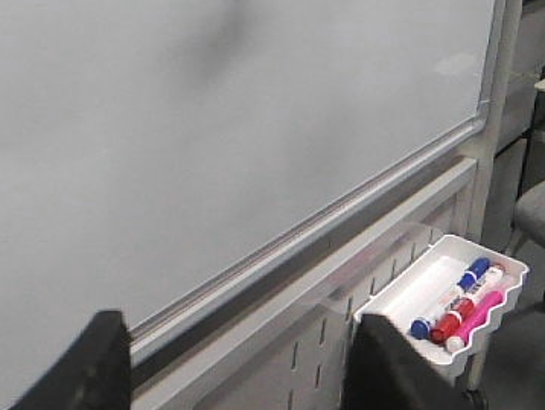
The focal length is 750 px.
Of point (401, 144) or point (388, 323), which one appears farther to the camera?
point (401, 144)

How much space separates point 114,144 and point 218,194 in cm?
9.2

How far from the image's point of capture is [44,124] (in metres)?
0.291

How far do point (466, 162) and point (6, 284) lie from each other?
548 millimetres

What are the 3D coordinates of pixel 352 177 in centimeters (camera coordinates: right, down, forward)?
(5.8, -2.0, 54.8)

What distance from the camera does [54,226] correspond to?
1.022 ft

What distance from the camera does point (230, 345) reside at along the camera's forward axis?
46.2 centimetres

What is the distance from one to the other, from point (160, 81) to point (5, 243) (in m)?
0.101

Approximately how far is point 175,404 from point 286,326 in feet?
0.377

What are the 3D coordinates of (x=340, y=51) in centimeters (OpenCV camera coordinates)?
(4.3, -9.8, 47.7)

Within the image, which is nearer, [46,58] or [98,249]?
[46,58]

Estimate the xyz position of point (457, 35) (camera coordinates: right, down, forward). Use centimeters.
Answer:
(15.8, -14.4, 64.0)

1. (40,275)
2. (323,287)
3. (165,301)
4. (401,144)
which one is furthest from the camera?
(401,144)

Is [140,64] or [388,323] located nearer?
[388,323]

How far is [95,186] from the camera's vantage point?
12.80 inches

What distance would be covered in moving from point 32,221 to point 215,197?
12.4cm

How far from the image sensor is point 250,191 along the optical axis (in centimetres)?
43.5

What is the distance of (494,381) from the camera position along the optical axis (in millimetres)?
1691

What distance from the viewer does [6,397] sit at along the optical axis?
0.319 meters

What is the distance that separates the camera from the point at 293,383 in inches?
22.47

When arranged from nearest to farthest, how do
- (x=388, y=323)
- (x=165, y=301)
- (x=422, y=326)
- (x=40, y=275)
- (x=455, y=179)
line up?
(x=388, y=323) → (x=40, y=275) → (x=165, y=301) → (x=422, y=326) → (x=455, y=179)

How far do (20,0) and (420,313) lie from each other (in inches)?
19.32

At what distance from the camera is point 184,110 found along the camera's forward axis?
362 mm
